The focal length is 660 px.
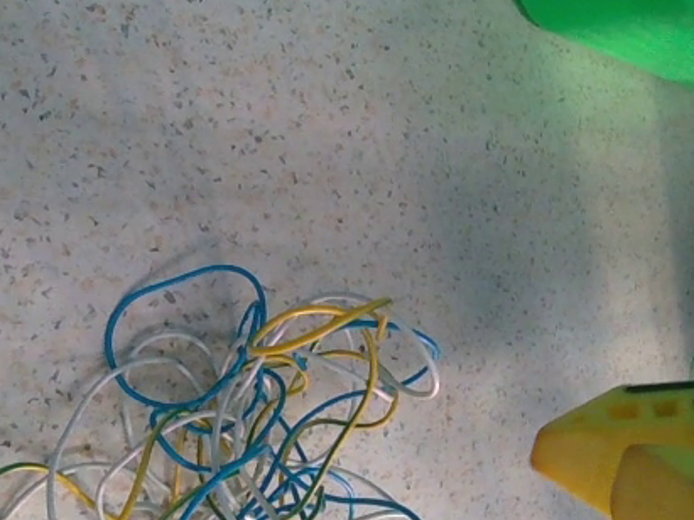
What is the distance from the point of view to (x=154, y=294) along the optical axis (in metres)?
0.203

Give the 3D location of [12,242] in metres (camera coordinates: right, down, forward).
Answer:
(-0.092, -0.005, 0.173)

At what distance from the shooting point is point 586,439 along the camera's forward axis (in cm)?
21.2

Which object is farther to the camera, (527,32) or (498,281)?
(527,32)

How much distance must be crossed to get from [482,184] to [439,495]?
147 mm

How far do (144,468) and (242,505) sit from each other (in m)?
0.036

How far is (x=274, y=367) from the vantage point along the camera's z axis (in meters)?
0.231

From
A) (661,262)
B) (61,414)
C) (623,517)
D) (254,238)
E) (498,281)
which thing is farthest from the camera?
(661,262)

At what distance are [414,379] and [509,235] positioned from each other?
103 millimetres

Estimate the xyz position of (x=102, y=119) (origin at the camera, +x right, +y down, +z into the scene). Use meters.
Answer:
(-0.075, -0.043, 0.193)

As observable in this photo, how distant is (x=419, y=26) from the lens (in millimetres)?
304

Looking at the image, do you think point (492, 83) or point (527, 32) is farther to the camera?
point (527, 32)

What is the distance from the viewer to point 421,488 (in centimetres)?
28.6

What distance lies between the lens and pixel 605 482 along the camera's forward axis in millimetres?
214

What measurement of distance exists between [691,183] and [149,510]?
1.585ft

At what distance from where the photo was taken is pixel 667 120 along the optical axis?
0.503m

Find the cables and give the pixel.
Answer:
[249,483]

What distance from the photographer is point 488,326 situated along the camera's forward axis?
32.8cm
